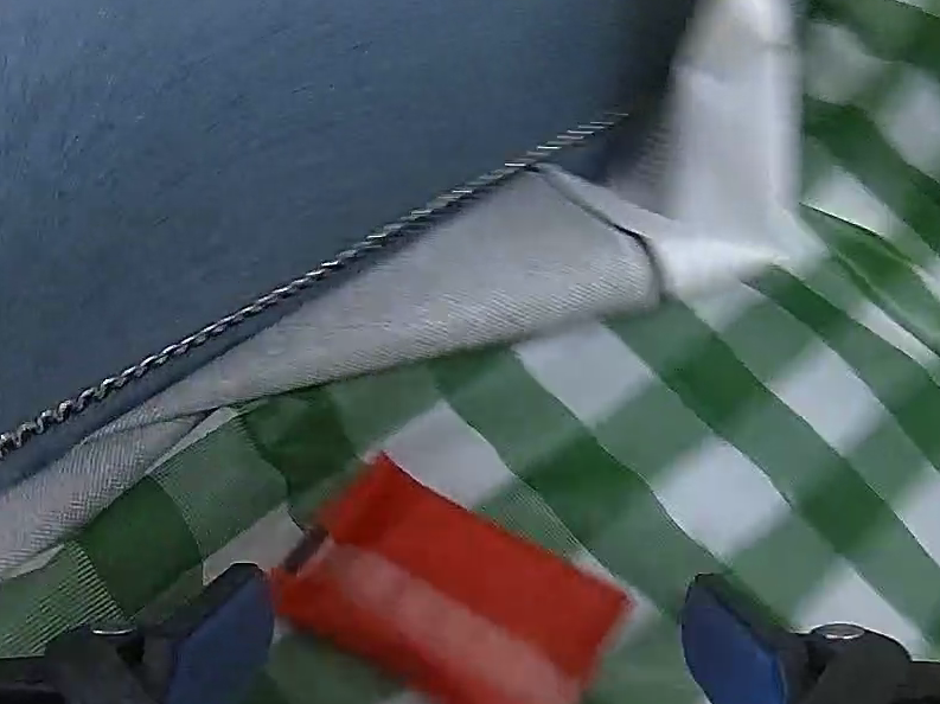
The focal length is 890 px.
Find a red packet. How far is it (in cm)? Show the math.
Position in the image: (496, 627)
Opposite edges: (318, 521), (584, 685)
Size in pixels = √((584 - 318)² + (685 - 521)²) = 312 px
Actual size ≈ 8.0 cm
Depth = focal length · actual size / size in pixels = 890 · 8.0 / 312 = 22.8 cm
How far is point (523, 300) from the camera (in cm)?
24.1
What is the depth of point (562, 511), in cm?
24.4
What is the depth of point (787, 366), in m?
0.283
